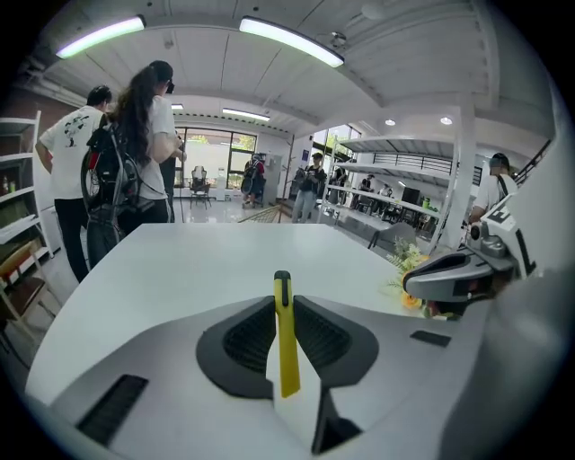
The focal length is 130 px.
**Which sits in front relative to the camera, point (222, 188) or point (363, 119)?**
point (363, 119)

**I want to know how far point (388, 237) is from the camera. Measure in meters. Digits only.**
1.15

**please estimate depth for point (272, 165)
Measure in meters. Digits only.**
4.01

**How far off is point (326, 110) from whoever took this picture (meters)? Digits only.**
2.15

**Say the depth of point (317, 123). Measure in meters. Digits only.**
2.66

